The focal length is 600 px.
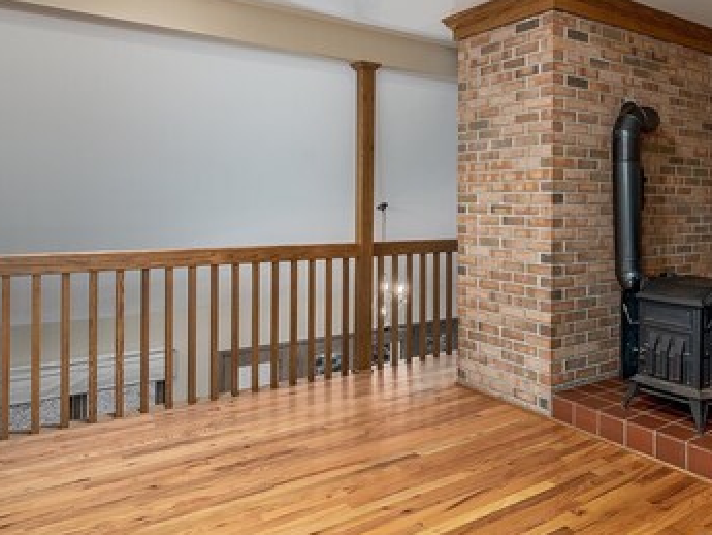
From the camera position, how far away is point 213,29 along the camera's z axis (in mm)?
3643

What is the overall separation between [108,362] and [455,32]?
5.42m

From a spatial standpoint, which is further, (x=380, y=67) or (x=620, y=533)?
(x=380, y=67)

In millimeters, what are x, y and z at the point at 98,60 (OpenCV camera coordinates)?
(-1620, -1327, 3867)

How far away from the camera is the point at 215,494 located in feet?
8.94

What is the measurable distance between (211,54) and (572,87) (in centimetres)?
239

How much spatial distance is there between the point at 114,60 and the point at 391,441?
290cm

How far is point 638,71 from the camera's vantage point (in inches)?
139

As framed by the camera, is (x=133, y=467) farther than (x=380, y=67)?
No

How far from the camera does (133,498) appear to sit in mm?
2725

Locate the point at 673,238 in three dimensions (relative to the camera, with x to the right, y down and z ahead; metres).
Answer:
(2.21, -0.20, 3.91)

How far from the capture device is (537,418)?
343cm

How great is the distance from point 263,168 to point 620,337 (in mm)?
3136

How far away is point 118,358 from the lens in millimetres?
3645

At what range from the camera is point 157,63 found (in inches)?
157

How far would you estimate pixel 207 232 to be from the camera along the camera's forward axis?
18.6 feet

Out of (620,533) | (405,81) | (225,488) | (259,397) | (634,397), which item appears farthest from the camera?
(405,81)

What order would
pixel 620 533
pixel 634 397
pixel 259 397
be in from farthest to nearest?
1. pixel 259 397
2. pixel 634 397
3. pixel 620 533

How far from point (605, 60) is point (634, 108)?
353mm

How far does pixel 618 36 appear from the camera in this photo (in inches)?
134

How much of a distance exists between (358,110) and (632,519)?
10.2ft

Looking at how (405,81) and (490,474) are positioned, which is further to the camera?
(405,81)

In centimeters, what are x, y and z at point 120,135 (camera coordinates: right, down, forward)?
(-167, -97, 443)
